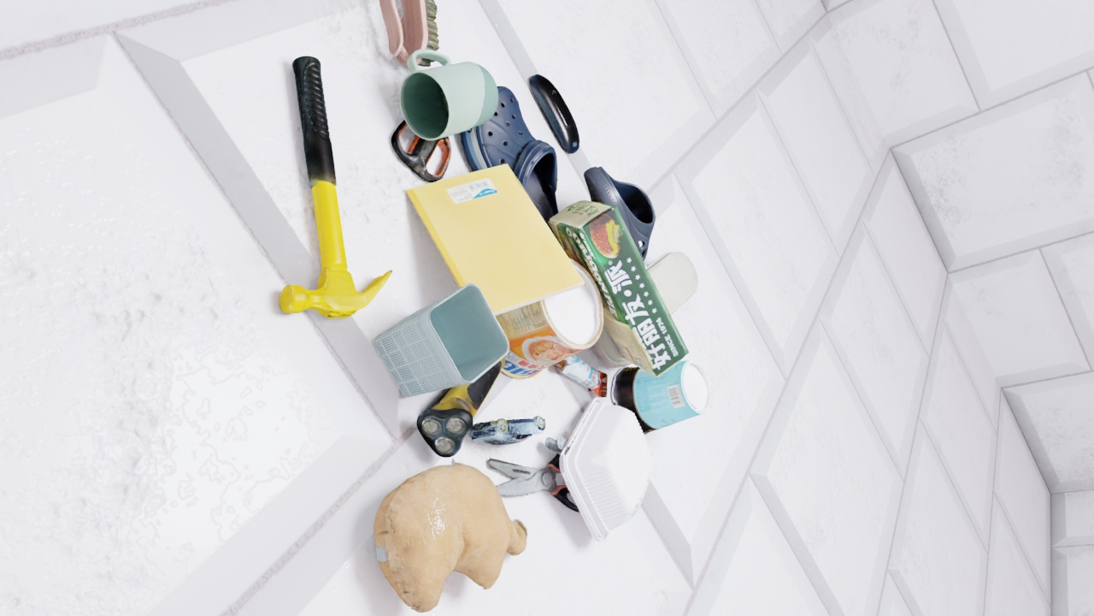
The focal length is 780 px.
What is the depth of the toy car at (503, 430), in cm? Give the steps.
Edges: (469, 433), (545, 428)
Actual size ≈ 9.3 cm
Size in the image = √((545 - 469)² + (433 - 428)²) = 76 px
Depth = focal length · actual size / size in the image = 780 · 9.3 / 76 = 95.4 cm
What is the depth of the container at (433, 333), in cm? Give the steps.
Edges: (392, 376), (496, 318)
Actual size ≈ 13.2 cm
Size in the image = √((496 - 392)² + (376 - 318)²) = 119 px
Depth = focal length · actual size / size in the image = 780 · 13.2 / 119 = 86.5 cm
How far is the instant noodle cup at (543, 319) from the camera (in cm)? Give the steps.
Edges: (501, 368), (600, 296)
Actual size ≈ 15.8 cm
Size in the image = √((600 - 501)² + (368 - 296)²) = 122 px
Depth = focal length · actual size / size in the image = 780 · 15.8 / 122 = 101.0 cm
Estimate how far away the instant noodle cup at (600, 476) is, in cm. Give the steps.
Edges: (600, 397), (600, 539)
Actual size ≈ 18.9 cm
Size in the image = 539 - 397 = 142 px
Depth = focal length · actual size / size in the image = 780 · 18.9 / 142 = 103.8 cm
